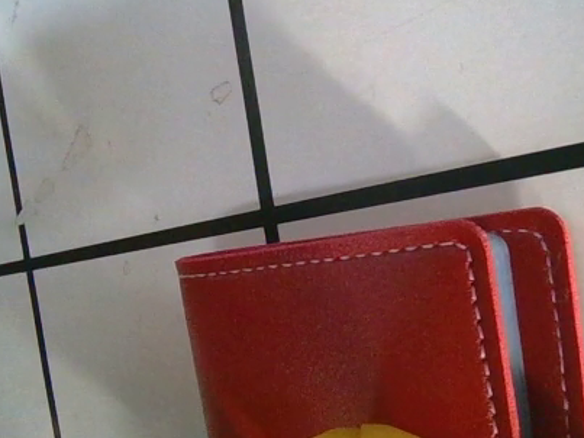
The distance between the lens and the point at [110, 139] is 15.9 centimeters.
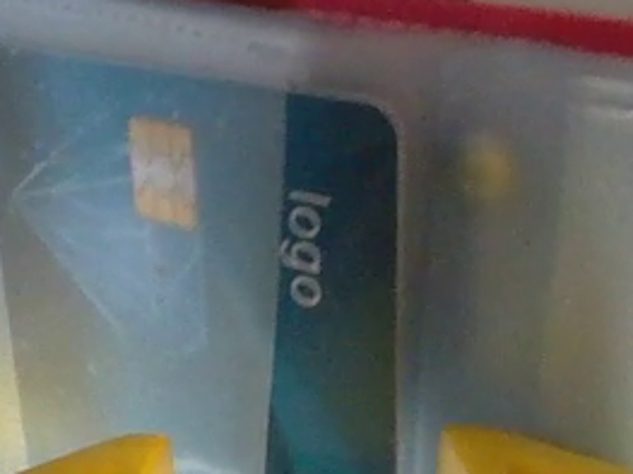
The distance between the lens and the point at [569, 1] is 8.6 centimeters.
